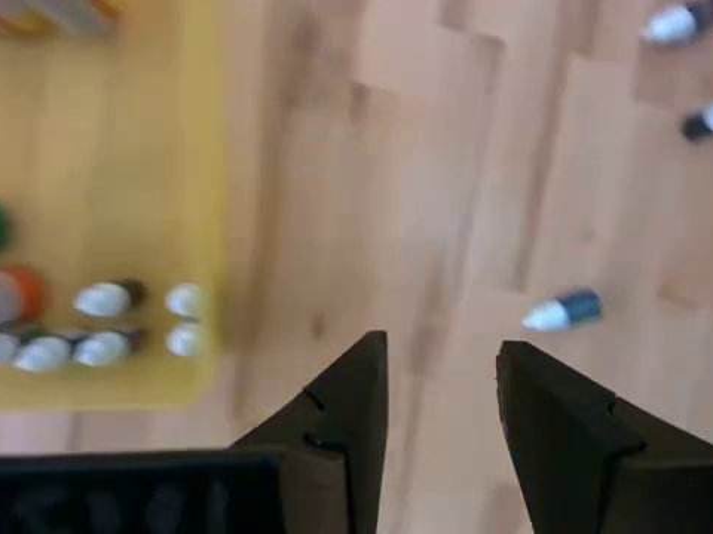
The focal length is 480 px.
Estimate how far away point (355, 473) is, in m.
0.07
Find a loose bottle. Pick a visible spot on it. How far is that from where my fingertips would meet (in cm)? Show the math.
Where the fingertips would meet: pixel (449, 355), depth ≈ 11.0 cm
Loose bottle: pixel (565, 310), depth ≈ 29.9 cm
Forward = object depth - fingertip depth = 29.9 - 11.0 = 18.9 cm
Right of the fingertips ≈ 8.9 cm
Down from the fingertips ≈ 0.5 cm
Total distance = √(forward² + right² + down²) = √(18.9² + 8.9² + 0.5²) = 20.9 cm
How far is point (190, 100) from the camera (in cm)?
28.9
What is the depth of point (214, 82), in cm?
28.9
